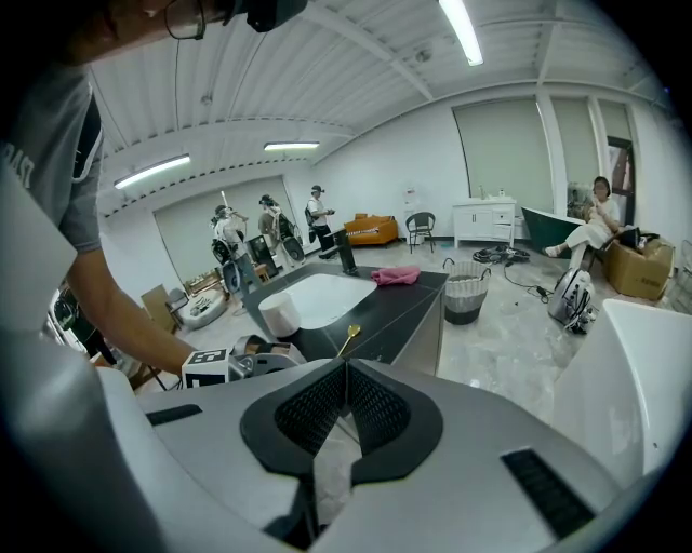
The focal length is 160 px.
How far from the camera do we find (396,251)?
3152 millimetres

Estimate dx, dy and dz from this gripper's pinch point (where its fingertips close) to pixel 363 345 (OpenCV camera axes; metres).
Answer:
(0.043, 0.082, 0.203)

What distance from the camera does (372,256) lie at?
318.8 centimetres

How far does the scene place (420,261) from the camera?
7.909 ft

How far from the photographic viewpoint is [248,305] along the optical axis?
664 millimetres

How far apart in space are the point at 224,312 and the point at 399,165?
444.2cm

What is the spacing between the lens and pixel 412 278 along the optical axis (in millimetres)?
463

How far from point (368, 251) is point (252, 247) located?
2.628 m

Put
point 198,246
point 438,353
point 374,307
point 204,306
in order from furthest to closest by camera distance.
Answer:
point 198,246 > point 204,306 > point 438,353 > point 374,307

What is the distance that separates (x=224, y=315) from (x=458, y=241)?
4.482 m

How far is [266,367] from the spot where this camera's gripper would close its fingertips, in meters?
0.166

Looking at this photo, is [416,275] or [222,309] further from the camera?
[222,309]

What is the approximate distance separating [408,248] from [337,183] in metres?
2.660

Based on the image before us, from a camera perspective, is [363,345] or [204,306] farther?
[204,306]

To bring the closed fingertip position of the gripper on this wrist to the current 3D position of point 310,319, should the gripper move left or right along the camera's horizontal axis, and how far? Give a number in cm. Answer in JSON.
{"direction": "left", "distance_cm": 9.1}

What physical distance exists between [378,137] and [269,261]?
3729 mm

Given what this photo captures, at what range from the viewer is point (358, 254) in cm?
355.5

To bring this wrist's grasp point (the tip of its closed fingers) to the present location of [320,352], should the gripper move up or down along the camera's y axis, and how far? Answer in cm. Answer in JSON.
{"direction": "down", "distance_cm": 10.2}

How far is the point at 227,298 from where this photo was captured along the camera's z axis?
303.1cm

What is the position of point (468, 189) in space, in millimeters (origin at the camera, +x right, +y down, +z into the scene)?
(2222, -1589, 2324)

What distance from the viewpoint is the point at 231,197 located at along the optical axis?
10.795ft

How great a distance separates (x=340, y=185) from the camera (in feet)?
13.330

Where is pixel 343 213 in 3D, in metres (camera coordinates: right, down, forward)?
(-0.062, -1.824, 4.450)

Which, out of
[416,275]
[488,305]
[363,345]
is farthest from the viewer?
[488,305]

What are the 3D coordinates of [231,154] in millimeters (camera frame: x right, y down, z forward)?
(-2292, -2479, 2437)

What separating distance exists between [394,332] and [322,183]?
5032 millimetres

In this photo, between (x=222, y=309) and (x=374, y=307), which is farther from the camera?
(x=222, y=309)
